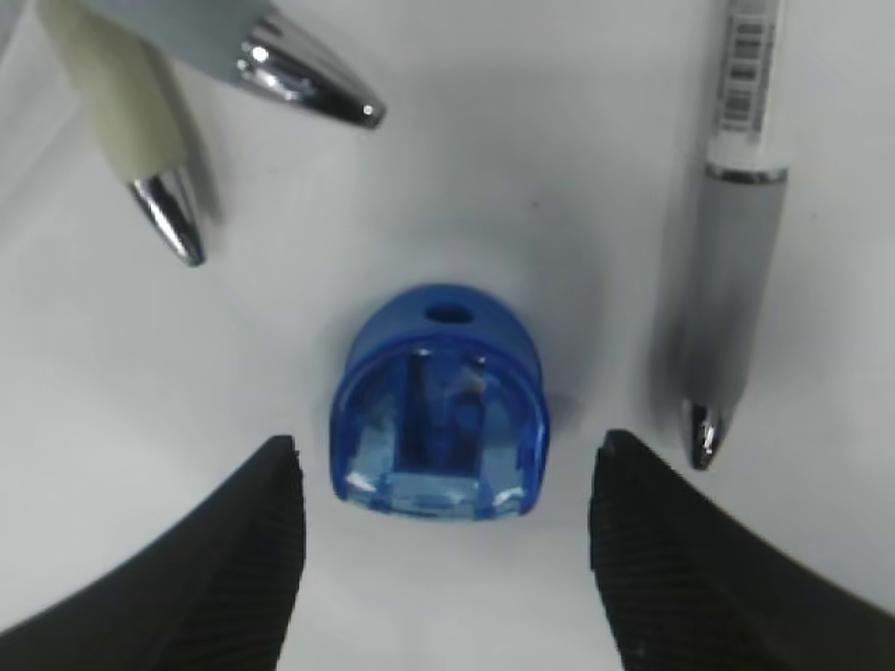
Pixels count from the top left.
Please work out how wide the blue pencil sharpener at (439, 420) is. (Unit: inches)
I'd put it at 1.3 in.
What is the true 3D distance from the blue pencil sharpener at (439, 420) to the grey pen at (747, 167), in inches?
approx 2.4 in
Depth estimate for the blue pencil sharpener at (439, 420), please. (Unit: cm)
The depth is 11.2 cm.
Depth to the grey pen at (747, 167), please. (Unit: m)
0.097 m, roughly.
